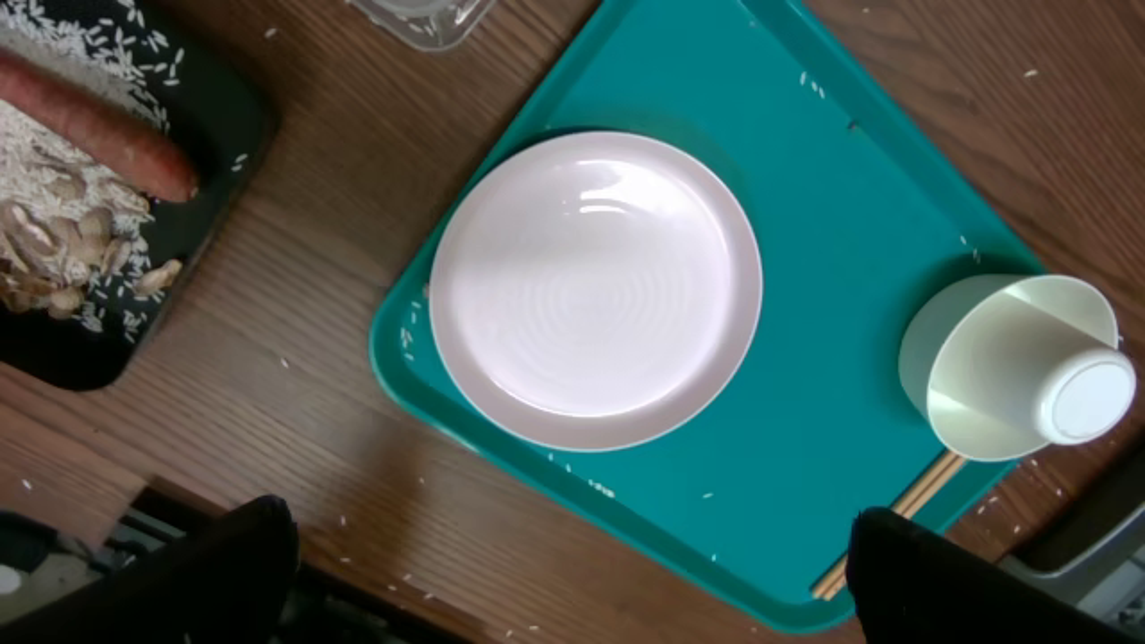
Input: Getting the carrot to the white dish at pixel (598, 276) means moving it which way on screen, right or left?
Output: right
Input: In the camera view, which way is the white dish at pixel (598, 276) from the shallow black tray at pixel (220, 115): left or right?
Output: right
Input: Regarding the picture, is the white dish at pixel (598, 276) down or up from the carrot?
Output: down
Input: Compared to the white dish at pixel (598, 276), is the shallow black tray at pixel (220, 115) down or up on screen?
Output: up
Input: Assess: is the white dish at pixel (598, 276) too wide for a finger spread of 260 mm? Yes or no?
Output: no
